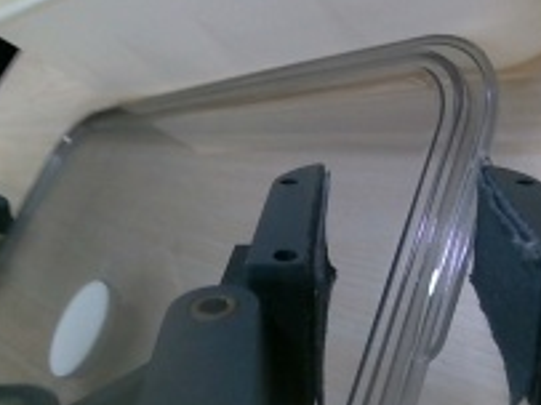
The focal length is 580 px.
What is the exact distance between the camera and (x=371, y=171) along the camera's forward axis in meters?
0.188

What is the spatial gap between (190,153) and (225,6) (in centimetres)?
9.2

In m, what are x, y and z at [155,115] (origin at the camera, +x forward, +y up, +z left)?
(0.300, 0.044, 0.056)

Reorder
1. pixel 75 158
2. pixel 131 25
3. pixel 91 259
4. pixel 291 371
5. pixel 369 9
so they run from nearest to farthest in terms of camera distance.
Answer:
1. pixel 291 371
2. pixel 369 9
3. pixel 131 25
4. pixel 91 259
5. pixel 75 158

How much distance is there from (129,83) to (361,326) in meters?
0.186

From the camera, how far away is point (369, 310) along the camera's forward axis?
163 mm

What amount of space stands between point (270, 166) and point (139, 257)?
0.237ft

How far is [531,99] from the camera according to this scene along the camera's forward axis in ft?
0.481

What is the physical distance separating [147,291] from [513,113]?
0.502 ft

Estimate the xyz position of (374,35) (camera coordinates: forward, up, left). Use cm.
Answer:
(16.3, 4.8, -3.0)

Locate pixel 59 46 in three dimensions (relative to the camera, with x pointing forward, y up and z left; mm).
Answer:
(277, 72, 95)

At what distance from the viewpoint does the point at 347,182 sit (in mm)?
191

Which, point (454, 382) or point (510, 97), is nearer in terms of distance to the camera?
point (454, 382)

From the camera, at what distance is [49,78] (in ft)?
1.519

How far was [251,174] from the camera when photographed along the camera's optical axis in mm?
224

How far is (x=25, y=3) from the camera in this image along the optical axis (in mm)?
242

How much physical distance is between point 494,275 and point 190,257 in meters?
0.152

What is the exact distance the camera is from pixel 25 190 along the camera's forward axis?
38.1 centimetres

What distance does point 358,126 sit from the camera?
0.198 metres

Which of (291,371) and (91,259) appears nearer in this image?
(291,371)

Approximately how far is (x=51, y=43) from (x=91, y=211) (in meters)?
0.081

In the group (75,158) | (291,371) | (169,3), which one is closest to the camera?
(291,371)
